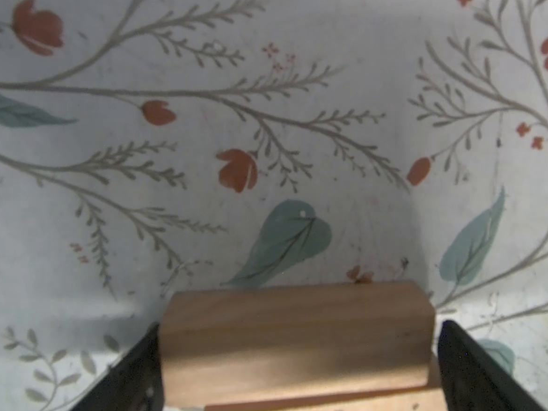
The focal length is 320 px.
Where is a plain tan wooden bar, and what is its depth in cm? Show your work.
Location: (297, 341)
Edge pixels: (160, 350), (432, 337)
Span in the image = √((432 - 160)² + (350 - 337)²) = 272 px
Actual span ≈ 7.4 cm
Distance = focal length × actual span / span in the image = 320 × 7.4 / 272 = 8.7 cm
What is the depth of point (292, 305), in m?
0.089
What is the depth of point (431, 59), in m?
0.086
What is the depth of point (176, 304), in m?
0.089
